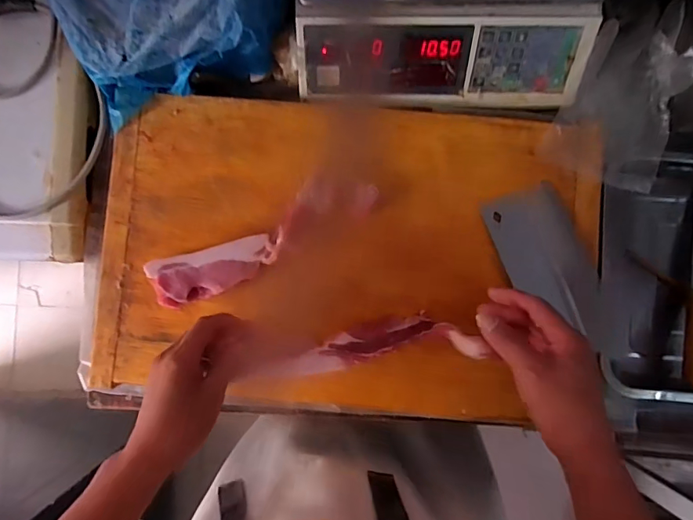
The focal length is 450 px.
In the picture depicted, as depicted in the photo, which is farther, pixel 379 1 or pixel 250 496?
pixel 250 496

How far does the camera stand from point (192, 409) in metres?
0.419

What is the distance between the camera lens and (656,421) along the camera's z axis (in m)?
0.582

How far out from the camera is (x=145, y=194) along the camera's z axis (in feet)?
1.765

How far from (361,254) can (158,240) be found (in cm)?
24.4

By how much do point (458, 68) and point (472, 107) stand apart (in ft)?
0.171

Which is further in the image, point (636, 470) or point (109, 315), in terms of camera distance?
point (636, 470)

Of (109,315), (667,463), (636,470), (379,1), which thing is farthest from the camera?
(667,463)

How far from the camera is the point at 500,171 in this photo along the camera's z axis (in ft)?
1.748

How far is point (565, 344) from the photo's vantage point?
0.407 metres

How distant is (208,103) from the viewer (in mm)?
539

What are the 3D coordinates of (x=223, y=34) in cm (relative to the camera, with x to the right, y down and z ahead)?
(-13.4, -24.5, 47.7)

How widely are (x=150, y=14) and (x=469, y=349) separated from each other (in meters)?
0.489

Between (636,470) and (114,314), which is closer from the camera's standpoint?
(114,314)

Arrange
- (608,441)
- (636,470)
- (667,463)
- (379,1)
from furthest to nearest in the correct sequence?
1. (667,463)
2. (636,470)
3. (379,1)
4. (608,441)

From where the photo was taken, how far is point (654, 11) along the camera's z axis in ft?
1.785

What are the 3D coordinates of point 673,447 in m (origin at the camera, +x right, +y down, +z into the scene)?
(0.997, 0.571, 1.418)

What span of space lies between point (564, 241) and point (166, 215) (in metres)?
0.475

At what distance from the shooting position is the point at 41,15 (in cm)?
54.9

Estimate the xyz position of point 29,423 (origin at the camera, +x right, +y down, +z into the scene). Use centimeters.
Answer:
(-94.4, 48.4, 132.3)

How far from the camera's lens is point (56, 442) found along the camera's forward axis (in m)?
1.387

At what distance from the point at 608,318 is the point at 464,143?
0.897 ft

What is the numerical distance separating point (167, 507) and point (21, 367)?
864mm
